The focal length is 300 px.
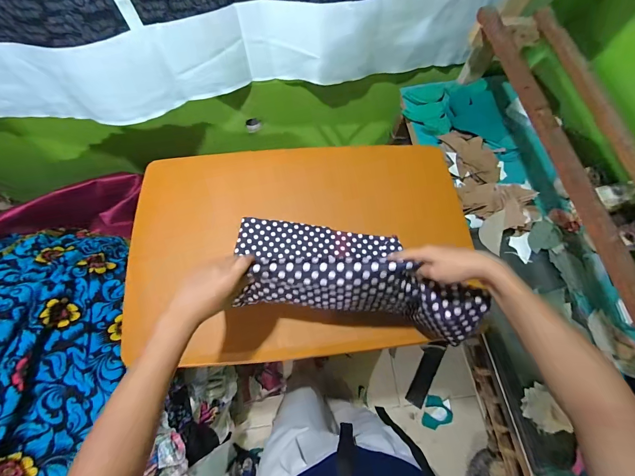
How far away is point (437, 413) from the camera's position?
3.948 ft

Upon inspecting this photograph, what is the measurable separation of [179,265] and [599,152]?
1154 millimetres

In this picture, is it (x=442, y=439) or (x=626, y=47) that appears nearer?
(x=626, y=47)

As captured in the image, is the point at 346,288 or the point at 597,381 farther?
the point at 346,288

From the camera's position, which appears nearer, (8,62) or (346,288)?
(346,288)

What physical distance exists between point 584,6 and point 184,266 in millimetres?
1263

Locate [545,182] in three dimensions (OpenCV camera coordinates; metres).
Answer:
(0.638, -0.156, 0.840)

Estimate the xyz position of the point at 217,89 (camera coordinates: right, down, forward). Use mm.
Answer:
(-303, -452, 914)

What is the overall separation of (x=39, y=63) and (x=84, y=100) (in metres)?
0.114

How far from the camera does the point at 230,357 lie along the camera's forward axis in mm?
570

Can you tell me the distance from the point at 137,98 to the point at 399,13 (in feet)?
2.433

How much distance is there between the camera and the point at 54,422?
1.957 feet

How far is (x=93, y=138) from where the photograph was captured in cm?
110.4

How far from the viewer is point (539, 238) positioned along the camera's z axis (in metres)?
0.777

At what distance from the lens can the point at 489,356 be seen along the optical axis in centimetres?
71.0

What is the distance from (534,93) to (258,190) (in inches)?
25.85

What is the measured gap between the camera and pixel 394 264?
1.396ft

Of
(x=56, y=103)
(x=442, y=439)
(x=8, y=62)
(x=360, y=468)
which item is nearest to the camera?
(x=360, y=468)

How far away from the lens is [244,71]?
0.887 metres

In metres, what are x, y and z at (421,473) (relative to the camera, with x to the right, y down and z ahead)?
(0.146, 0.330, 0.422)

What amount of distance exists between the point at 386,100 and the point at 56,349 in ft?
3.929

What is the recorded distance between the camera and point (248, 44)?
0.817m

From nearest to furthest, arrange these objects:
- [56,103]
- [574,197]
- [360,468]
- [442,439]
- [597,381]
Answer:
1. [597,381]
2. [360,468]
3. [574,197]
4. [56,103]
5. [442,439]
